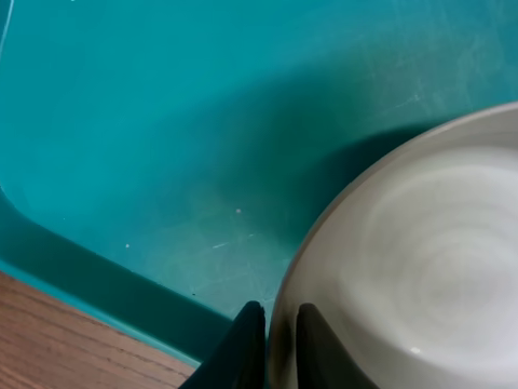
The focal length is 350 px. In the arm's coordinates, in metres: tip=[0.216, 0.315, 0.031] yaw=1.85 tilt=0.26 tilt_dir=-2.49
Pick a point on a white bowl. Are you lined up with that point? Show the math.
White bowl: at (476, 249)
Where the gripper would land: (287, 268)
Error right in the picture: about 0.061 m
Error up in the picture: about 0.014 m
Picture right, in the arm's axes = (cos(yaw), sin(yaw)) = (cos(1.85), sin(1.85)) = (-0.276, 0.961)
Picture up, in the arm's axes = (-sin(yaw), cos(yaw)) = (-0.961, -0.276)
Move = error right * picture right + error up * picture up = 0.061 * (-0.276, 0.961) + 0.014 * (-0.961, -0.276) = (-0.030, 0.055) m
New position = tip + move = (0.216, 0.315) + (-0.030, 0.055) = (0.186, 0.370) m
Distance to move = sqrt((-0.030)^2 + 0.055^2) = 0.063 m
Lined up (within 0.02 m)? 0.063 >= 0.02, so no
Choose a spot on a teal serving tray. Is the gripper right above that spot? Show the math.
Teal serving tray: at (206, 130)
Where the gripper would land: (287, 268)
Error right in the picture: about -0.029 m
Error up in the picture: about 0.050 m
Picture right, in the arm's axes = (cos(yaw), sin(yaw)) = (cos(1.85), sin(1.85)) = (-0.276, 0.961)
Picture up, in the arm's axes = (-sin(yaw), cos(yaw)) = (-0.961, -0.276)
Move = error right * picture right + error up * picture up = -0.029 * (-0.276, 0.961) + 0.050 * (-0.961, -0.276) = (-0.040, -0.042) m
New position = tip + move = (0.216, 0.315) + (-0.040, -0.042) = (0.176, 0.273) m
Distance to move = sqrt((-0.040)^2 + (-0.042)^2) = 0.058 m
Lined up (within 0.02 m)? 0.058 >= 0.02, so no
